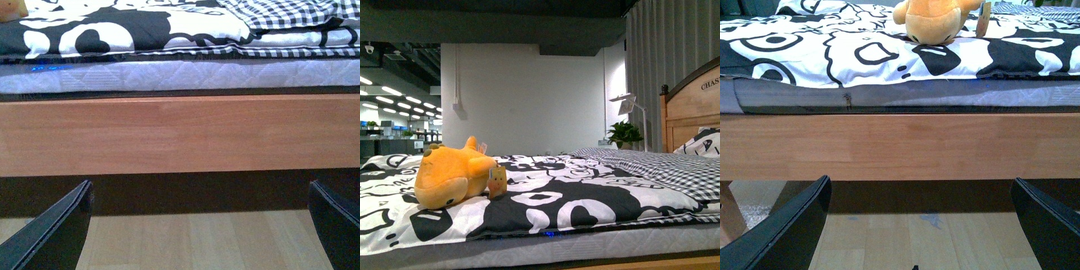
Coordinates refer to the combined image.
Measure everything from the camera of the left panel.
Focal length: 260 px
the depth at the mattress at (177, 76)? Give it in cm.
about 45.4 cm

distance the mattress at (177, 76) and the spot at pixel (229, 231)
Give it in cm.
about 46.5 cm

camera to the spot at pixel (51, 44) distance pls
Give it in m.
about 0.419 m

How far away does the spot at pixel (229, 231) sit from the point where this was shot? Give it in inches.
about 27.9 in

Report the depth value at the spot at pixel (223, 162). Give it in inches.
about 20.6 in

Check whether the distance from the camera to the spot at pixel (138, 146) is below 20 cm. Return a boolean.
false

